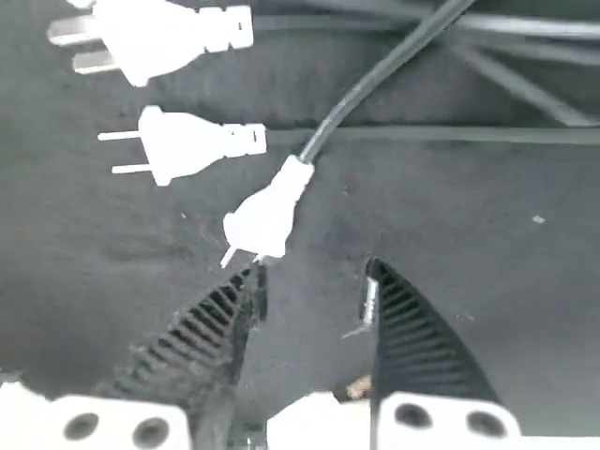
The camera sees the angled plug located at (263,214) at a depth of 6.5 inches.
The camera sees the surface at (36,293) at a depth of 7.6 inches.
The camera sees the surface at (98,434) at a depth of 2.8 inches.
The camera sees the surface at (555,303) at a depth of 8.2 inches.
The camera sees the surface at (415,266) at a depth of 7.5 inches.
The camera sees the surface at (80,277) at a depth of 7.4 inches.
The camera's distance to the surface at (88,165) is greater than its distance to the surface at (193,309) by 1.8 inches.
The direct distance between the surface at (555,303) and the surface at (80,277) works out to 8.8 inches.
